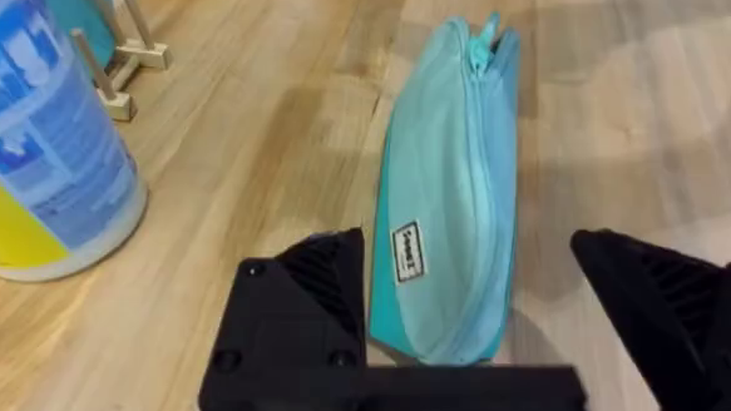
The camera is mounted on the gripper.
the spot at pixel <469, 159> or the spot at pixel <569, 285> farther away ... spot at pixel <569, 285>
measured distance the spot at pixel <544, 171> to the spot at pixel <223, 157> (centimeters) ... 25
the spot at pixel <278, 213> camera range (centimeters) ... 32
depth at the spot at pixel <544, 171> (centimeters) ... 35
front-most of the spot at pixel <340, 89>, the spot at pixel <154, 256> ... spot at pixel <154, 256>
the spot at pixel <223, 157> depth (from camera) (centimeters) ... 35
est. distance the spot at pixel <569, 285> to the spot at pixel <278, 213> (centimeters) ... 20
